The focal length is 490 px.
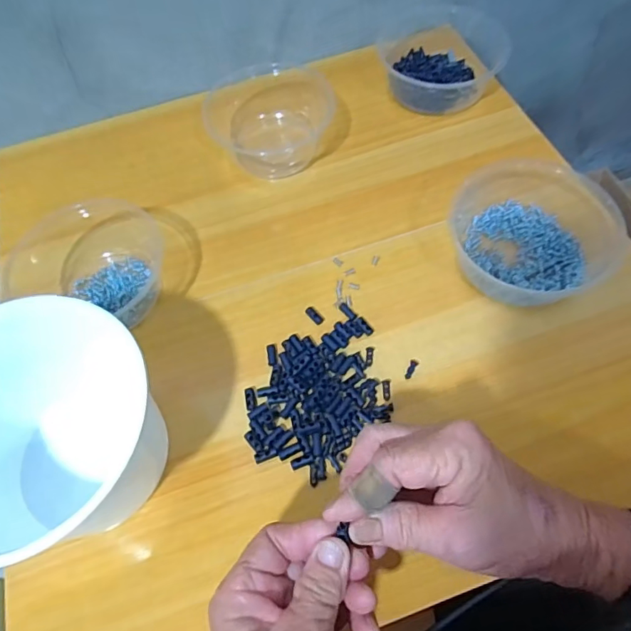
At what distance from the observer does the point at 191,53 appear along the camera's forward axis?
568mm

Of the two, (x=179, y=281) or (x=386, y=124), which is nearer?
(x=179, y=281)

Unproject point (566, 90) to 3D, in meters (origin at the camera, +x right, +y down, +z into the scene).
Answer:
(0.428, -0.385, 0.832)

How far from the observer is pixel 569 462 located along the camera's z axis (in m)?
0.374

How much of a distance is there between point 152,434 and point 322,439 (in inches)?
5.45

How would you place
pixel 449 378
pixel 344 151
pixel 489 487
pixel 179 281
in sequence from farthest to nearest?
pixel 344 151, pixel 179 281, pixel 449 378, pixel 489 487

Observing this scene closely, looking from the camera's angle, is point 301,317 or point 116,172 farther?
point 116,172

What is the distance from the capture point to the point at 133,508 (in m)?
0.380

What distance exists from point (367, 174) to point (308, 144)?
73 mm

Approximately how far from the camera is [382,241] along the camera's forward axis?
0.484 m

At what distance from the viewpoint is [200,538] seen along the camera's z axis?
0.368m

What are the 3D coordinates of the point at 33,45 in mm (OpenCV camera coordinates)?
(-297, -285, 514)

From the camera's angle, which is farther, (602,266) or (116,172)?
(116,172)

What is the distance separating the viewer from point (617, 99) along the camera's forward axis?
36.43 inches

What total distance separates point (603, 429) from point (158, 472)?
35.7 centimetres

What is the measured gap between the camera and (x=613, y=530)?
258 mm

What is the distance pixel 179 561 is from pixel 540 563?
0.818 ft

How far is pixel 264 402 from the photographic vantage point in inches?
16.11

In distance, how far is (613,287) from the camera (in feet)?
1.454

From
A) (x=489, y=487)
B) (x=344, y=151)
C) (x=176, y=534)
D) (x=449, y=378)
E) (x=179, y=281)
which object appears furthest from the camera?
(x=344, y=151)

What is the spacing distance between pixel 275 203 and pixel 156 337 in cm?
19.1

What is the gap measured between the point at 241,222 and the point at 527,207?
28.9 centimetres

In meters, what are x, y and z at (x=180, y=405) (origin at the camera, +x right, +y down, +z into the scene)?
(-0.115, 0.077, 0.416)
